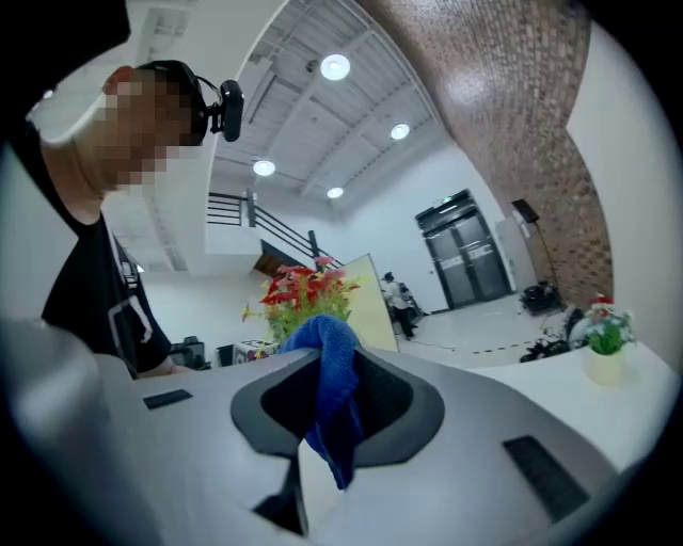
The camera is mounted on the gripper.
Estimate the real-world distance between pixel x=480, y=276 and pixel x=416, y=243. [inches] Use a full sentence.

The real-world distance between pixel x=480, y=276 and pixel x=416, y=243 is approximately 86 inches.

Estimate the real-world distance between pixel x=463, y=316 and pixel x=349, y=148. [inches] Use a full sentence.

The real-world distance between pixel x=463, y=316 and pixel x=349, y=148 is approximately 244 inches.

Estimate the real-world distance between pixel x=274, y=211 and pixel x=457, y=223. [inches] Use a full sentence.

The real-world distance between pixel x=274, y=211 and pixel x=457, y=223 is approximately 227 inches.

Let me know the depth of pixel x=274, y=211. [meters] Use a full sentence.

The distance from the camera to pixel x=274, y=211 is 4.98 meters.

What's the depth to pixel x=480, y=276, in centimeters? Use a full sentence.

Seen from the camera, pixel x=480, y=276 lies at a depth of 374 centimeters.

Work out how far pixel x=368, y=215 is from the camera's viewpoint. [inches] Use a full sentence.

Pixel x=368, y=215 sits 238 inches from the camera.

